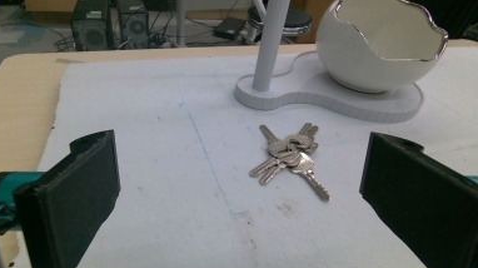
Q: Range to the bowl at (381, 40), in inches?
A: 14.4 inches
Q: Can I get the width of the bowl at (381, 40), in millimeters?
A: 129 millimeters
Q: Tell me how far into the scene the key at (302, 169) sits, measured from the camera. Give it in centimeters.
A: 23.9 centimeters
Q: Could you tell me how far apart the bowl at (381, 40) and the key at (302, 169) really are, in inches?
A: 9.8 inches
